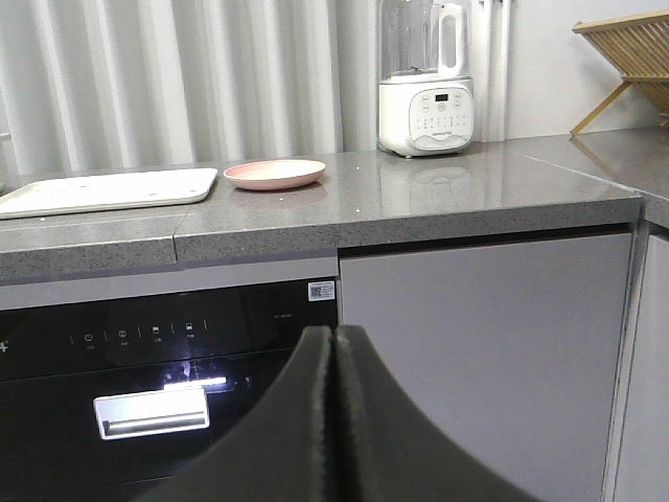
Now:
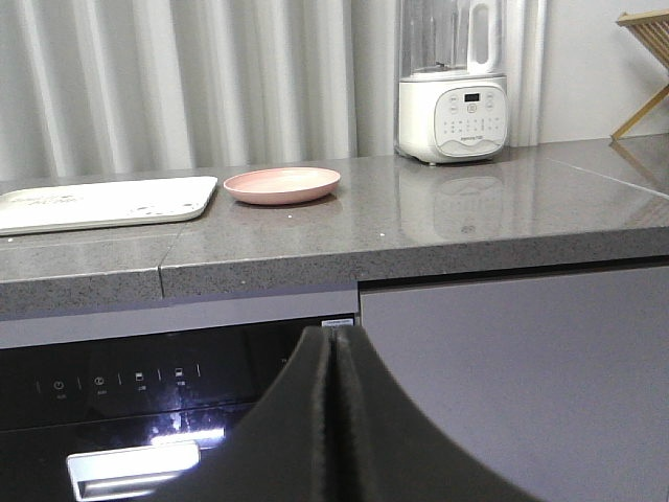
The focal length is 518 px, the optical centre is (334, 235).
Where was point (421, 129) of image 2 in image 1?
[398, 125]
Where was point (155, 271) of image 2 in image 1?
[170, 239]
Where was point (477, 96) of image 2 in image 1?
[446, 96]
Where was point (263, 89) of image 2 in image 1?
[257, 91]
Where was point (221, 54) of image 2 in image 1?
[219, 60]
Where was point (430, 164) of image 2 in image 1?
[406, 157]
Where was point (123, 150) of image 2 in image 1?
[131, 147]
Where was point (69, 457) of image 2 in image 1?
[96, 400]
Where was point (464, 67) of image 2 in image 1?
[435, 71]
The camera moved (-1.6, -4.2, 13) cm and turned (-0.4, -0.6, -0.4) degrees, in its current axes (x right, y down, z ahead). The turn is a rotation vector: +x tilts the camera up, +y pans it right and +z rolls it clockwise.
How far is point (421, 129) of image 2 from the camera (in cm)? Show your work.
Match in image 1: (398, 125)
Lens distortion: small
Without the rotation = (398, 125) rotated by (0.4, 0.6, 0.4) degrees = (404, 122)
Parallax in x = 404 − 421 = -17 px
Pixels from centre = 404 − 334 = 70 px
Depth = (focal length × move right − pixels from centre × move ahead) / parallax = (518 × (-1.6) − 70 × 13) / (-17) = (-828.8 − 910) / (-17) = -1738.8 / (-17) = 102.3 cm
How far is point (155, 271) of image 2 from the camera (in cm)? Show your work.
Match in image 1: (170, 239)
Lens distortion: small
Without the rotation = (170, 239) rotated by (0.4, 0.6, 0.4) degrees = (176, 234)
Parallax in y = 234 − 271 = -37 px
Pixels from centre = 234 − 235 = -1 px
Depth = (focal length × move down − pixels from centre × move ahead) / parallax = (518 × (-4.2) − (-1) × 13) / (-37) = (-2175.6 − (-13)) / (-37) = -2162.6 / (-37) = 58.4 cm
